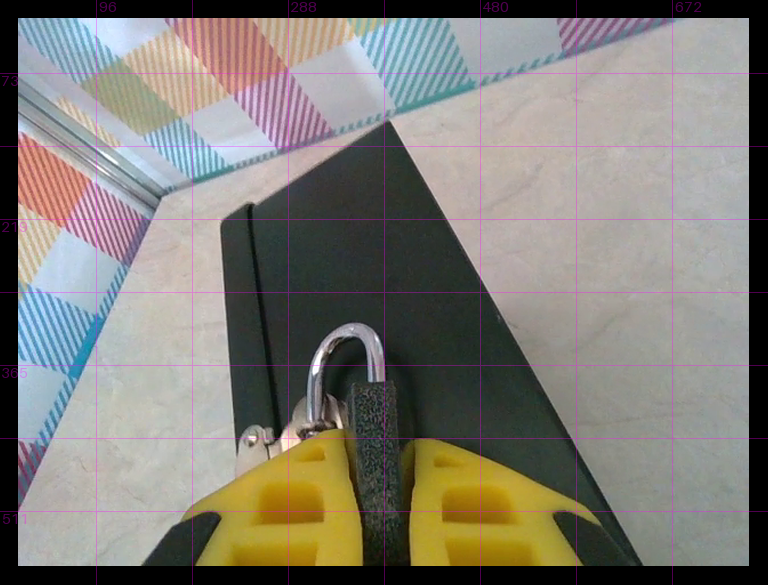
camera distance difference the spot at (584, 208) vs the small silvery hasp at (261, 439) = 0.185 m.
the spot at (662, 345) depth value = 0.252 m.
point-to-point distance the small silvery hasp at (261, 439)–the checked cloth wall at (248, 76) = 0.474 m.
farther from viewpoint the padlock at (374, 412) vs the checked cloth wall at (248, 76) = The checked cloth wall.
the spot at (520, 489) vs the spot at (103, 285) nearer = The spot at (520, 489).
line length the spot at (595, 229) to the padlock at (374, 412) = 0.279 m.
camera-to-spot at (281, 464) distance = 0.078 m.
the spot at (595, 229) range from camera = 0.305 m.
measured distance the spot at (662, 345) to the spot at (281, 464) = 0.248 m.
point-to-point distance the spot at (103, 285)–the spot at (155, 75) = 0.301 m.
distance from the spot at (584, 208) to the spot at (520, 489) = 0.291 m.
